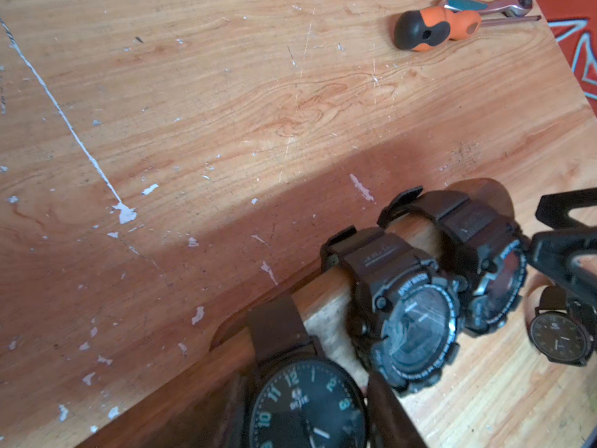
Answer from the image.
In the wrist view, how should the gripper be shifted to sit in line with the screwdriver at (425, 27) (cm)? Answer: right 11.0 centimetres, up 13.4 centimetres
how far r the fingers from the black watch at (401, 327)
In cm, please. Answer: 4.3 centimetres
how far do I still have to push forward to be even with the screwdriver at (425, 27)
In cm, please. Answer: 23.8 centimetres
